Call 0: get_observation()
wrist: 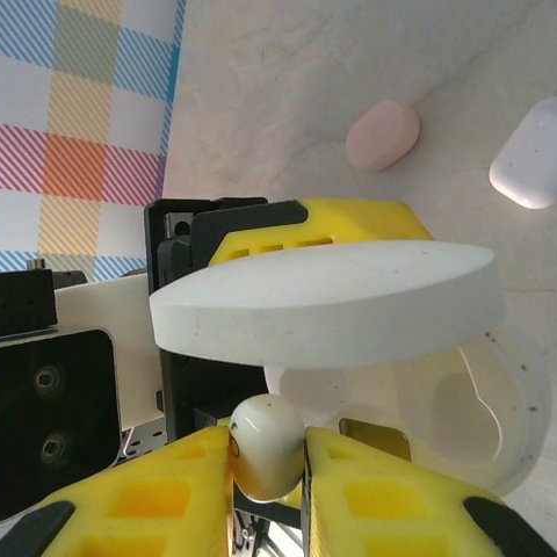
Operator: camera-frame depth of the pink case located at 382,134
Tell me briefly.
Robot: Estimated at 0.343 metres.
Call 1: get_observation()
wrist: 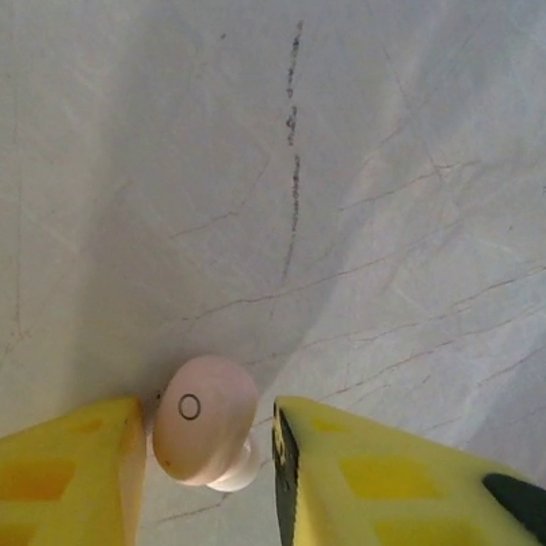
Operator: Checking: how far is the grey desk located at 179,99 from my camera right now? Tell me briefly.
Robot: Estimated at 0.084 metres.
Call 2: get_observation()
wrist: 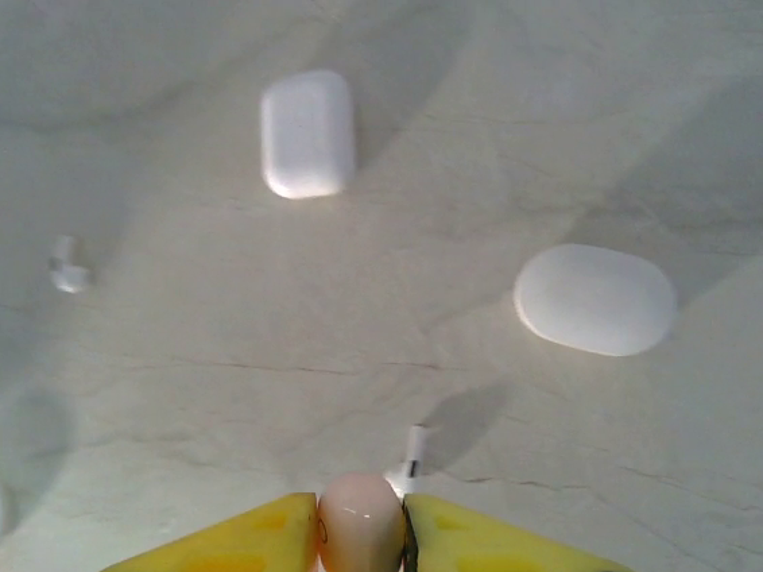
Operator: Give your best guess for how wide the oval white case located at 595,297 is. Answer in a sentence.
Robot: It measures about 0.041 metres.
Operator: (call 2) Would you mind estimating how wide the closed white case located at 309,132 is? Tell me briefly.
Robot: Looks like 0.045 metres.
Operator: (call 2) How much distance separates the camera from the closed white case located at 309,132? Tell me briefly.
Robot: 0.243 metres.
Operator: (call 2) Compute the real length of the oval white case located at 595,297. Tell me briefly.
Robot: close to 0.060 metres
